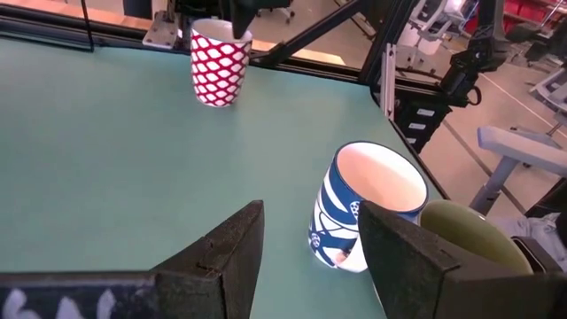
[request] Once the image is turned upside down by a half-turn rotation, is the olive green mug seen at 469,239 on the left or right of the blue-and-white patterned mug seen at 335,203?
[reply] left
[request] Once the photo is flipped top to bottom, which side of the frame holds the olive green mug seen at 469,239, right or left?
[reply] right
